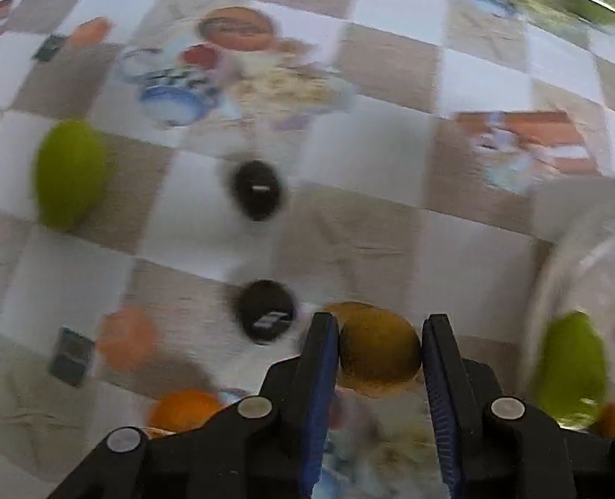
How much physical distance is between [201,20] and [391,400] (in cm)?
25.2

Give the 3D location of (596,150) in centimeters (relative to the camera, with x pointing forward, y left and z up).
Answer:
(24.1, -19.3, 6.4)

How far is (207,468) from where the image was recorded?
0.219 feet

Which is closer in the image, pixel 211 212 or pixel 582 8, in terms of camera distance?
pixel 211 212

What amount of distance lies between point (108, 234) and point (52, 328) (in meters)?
0.06

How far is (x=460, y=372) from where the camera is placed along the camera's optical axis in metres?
0.09

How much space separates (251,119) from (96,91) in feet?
0.33

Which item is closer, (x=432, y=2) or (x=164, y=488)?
(x=164, y=488)

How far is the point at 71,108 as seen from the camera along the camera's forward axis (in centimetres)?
22.7

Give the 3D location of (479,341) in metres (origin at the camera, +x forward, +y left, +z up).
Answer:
(0.199, -0.083, -0.047)

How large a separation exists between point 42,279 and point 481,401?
0.21 metres

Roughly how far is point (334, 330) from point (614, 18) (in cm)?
37.2

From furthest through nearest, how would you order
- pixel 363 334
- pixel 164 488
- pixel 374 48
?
pixel 374 48 > pixel 363 334 > pixel 164 488

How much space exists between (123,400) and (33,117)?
0.18 meters

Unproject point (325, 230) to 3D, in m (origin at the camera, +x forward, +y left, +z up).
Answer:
(0.214, -0.009, 0.009)

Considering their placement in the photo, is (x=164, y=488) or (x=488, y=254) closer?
(x=164, y=488)

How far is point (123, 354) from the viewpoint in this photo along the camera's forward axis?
18.7 cm

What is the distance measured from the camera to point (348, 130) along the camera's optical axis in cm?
23.3

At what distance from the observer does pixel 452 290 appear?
20.7 centimetres

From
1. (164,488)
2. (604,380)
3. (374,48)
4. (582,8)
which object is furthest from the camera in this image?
(582,8)

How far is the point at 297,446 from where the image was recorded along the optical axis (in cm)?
7.6

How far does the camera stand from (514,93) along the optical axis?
250 millimetres

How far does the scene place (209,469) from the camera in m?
0.07
